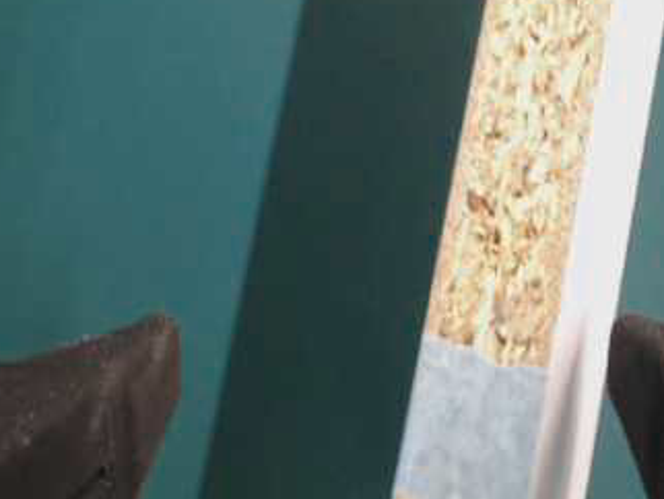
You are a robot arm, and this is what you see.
Check if the surface at (514, 3) is closer to camera than the surface at (91, 50). Return a boolean.

true

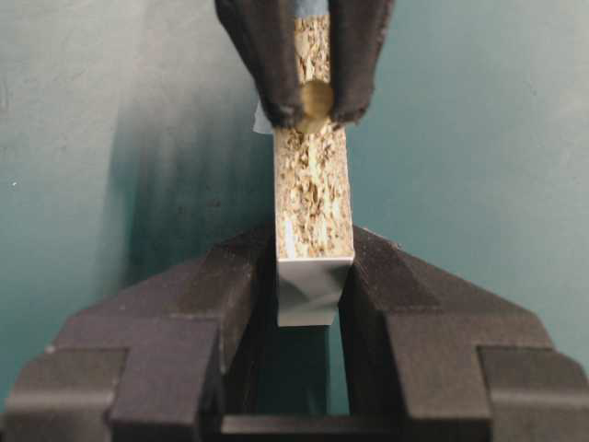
Check if the surface at (141, 173) is closer to camera than the surface at (279, 189). Return a boolean.

false

